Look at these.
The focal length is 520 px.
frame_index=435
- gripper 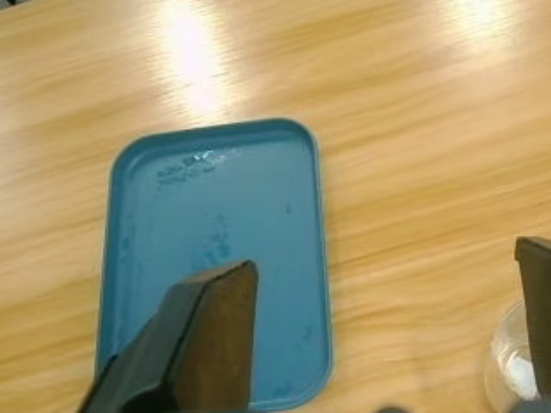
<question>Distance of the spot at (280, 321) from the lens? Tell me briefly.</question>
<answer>Estimated at 37.9 centimeters.</answer>
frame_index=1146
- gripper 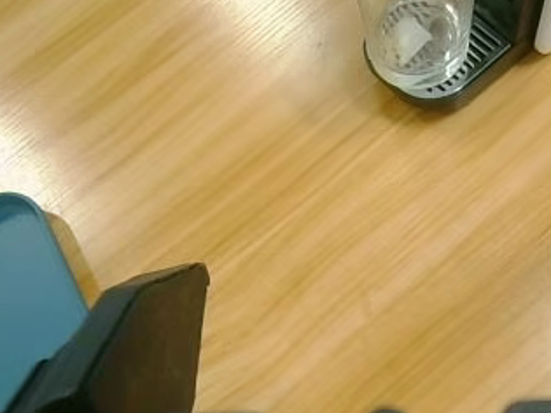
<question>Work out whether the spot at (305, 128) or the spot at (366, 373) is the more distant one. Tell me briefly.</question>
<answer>The spot at (305, 128).</answer>
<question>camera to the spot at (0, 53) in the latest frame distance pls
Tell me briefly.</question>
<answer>49.3 centimeters or so.</answer>
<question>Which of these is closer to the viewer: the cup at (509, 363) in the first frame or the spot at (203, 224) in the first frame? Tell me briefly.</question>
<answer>The cup at (509, 363) in the first frame is nearer the lens.</answer>
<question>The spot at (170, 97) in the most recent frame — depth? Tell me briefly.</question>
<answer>Its depth is about 42.8 centimeters.</answer>
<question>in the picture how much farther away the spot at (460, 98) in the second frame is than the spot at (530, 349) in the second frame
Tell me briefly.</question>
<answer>It's 7.3 centimeters deeper.</answer>
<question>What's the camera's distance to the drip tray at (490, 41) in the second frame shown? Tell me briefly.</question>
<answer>34.5 centimeters from the camera.</answer>
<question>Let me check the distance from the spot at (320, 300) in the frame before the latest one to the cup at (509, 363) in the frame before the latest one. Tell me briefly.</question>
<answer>About 14.2 centimeters.</answer>
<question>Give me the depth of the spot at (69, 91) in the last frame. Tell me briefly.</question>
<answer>45.6 centimeters from the camera.</answer>
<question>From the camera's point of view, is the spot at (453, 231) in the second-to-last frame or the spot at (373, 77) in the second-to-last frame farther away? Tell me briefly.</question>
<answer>The spot at (373, 77) in the second-to-last frame is more distant.</answer>
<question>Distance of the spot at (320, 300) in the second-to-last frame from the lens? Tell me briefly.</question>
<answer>Roughly 37.8 centimeters from the viewpoint.</answer>
